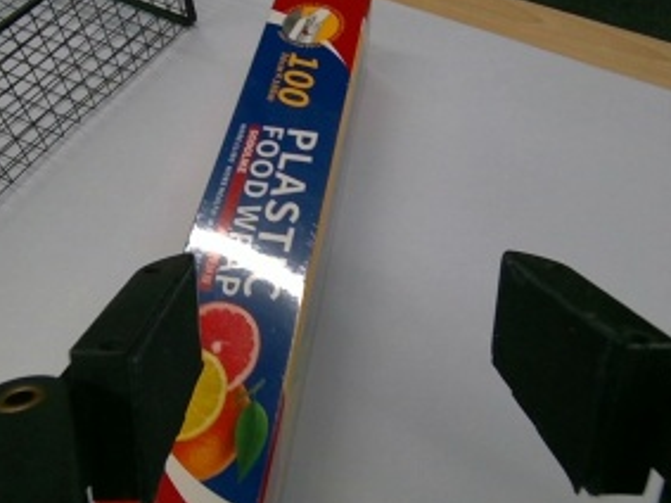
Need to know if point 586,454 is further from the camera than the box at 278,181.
No
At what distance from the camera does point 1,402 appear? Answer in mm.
The camera is 61 mm from point 1,402.
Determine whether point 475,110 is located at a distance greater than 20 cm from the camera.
Yes
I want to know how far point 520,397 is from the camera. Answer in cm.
Close to 9 cm.
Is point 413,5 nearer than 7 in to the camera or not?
No
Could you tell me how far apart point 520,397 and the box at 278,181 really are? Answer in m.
It comes to 0.15 m.
